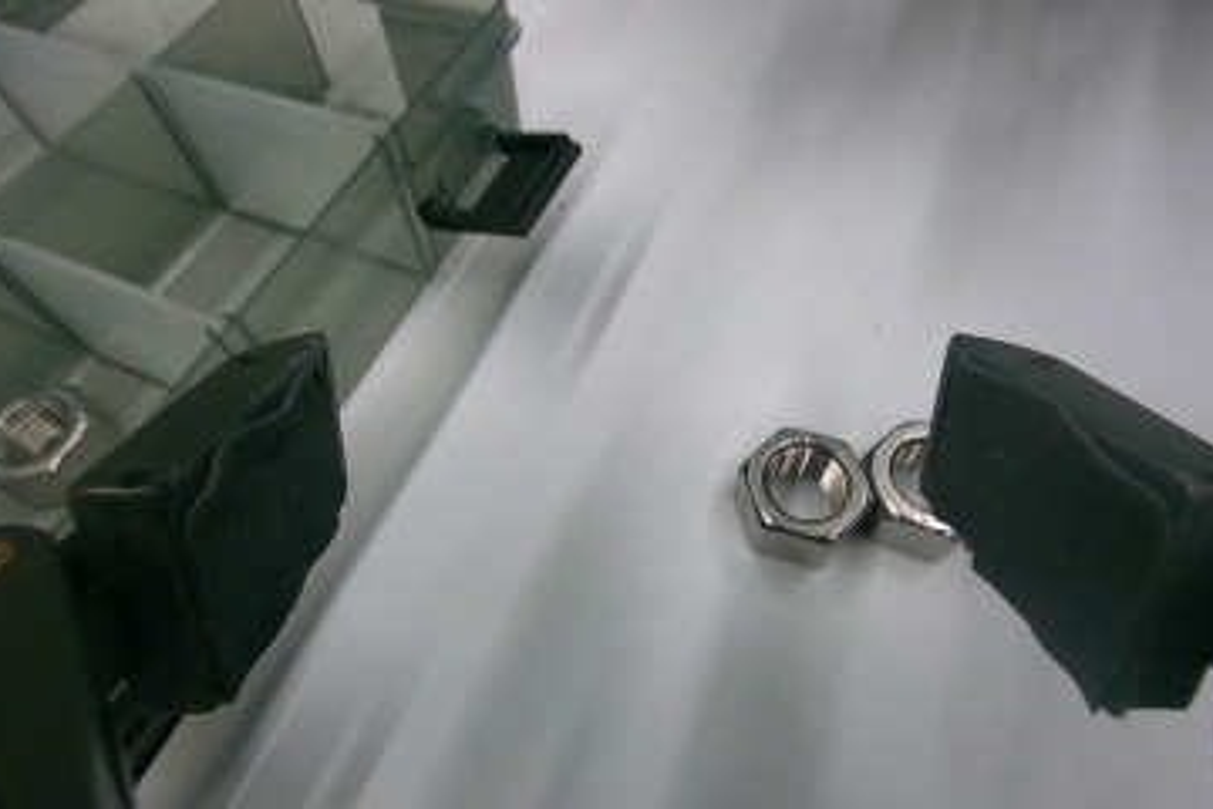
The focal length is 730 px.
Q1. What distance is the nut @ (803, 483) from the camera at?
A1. approx. 14 centimeters

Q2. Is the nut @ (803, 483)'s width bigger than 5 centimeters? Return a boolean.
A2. false

